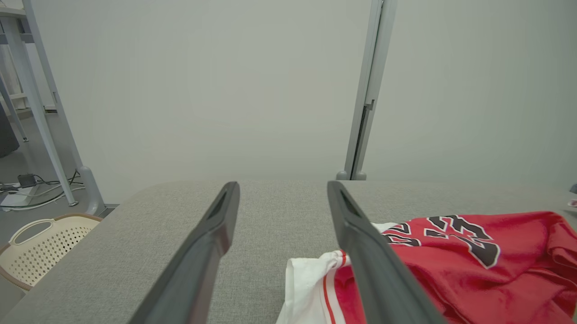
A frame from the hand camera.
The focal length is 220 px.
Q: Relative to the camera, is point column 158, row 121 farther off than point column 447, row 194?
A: yes
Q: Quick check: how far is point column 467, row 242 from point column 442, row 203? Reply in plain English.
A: They're about 19.9 centimeters apart.
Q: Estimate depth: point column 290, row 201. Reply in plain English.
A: It's about 41.2 centimeters away.
